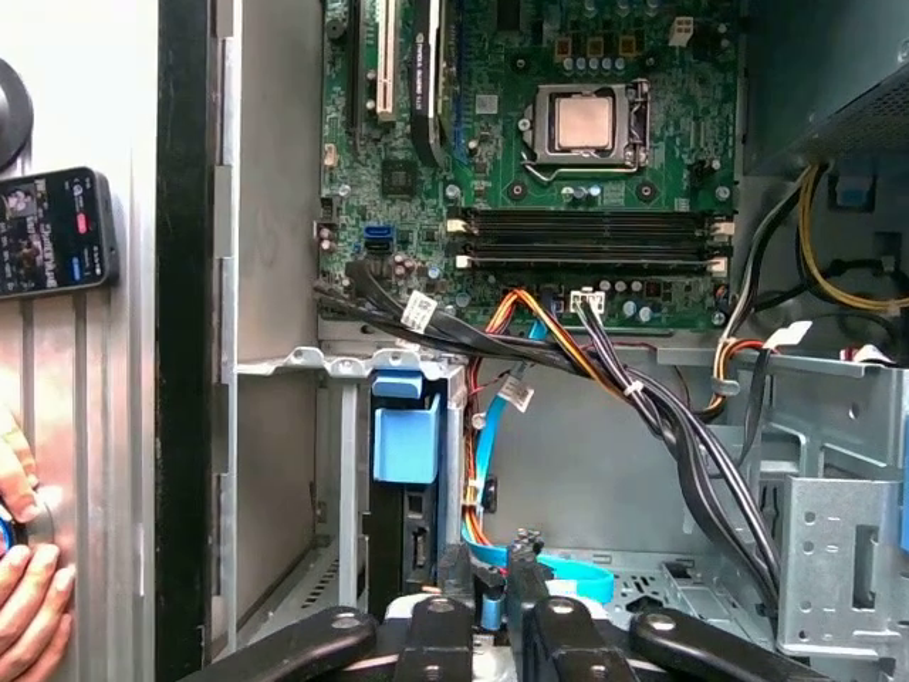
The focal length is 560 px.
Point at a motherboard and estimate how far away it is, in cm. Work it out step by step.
Pixel: (534, 145)
Endpoints: (323, 157), (735, 167)
Apparent span = √((735 - 323)² + (167 - 157)²) = 412 px
Physical span ≈ 24.2 cm
Distance from the camera = focal length · physical span / apparent span = 560 · 24.2 / 412 = 32.9 cm
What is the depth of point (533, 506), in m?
0.36
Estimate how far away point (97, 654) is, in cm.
38.9
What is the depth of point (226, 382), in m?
0.20
